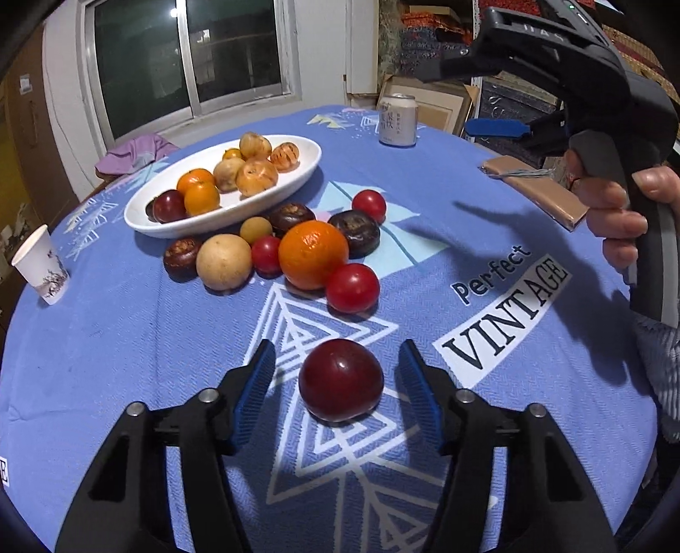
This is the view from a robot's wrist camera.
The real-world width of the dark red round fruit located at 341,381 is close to 3.7 cm.
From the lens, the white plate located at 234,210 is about 19.7 cm away.
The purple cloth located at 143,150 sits 75.7 cm from the camera.
